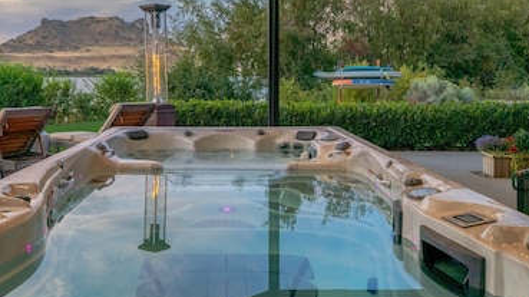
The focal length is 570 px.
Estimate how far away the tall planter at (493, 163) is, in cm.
535.2
